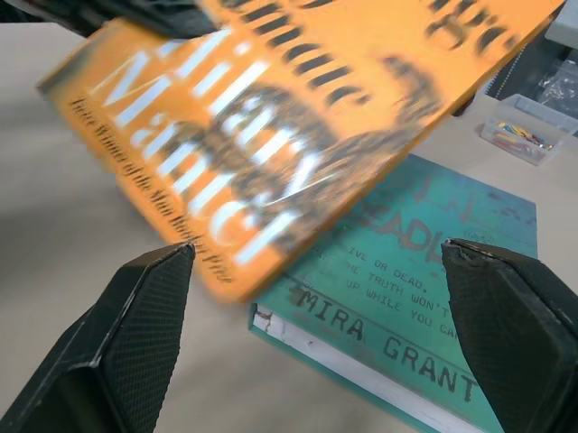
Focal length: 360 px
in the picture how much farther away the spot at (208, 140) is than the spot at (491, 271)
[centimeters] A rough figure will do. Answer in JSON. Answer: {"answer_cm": 10}
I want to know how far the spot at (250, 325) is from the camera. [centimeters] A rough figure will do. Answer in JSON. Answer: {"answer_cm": 22}
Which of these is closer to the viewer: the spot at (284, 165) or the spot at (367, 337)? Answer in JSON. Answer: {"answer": "spot at (284, 165)"}
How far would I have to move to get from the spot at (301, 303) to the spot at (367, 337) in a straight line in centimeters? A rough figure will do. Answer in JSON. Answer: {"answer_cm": 4}
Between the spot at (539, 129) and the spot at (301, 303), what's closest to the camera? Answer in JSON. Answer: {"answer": "spot at (301, 303)"}
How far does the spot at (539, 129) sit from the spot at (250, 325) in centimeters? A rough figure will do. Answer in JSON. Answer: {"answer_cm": 53}
